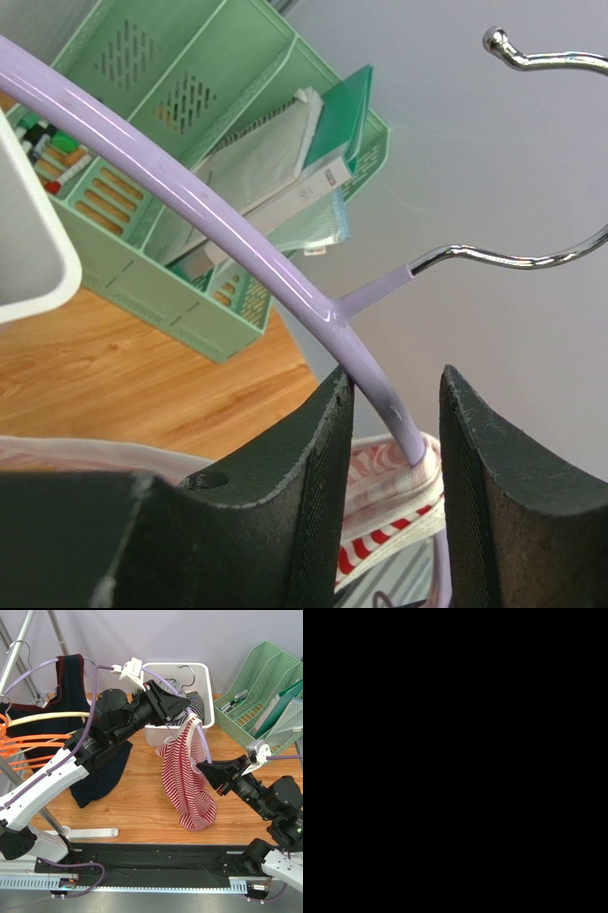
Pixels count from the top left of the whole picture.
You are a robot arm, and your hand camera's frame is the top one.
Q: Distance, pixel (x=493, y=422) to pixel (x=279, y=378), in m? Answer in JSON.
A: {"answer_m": 0.682}
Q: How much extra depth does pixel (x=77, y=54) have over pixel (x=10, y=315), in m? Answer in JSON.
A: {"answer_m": 0.293}
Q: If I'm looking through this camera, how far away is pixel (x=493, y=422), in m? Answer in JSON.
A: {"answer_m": 0.099}
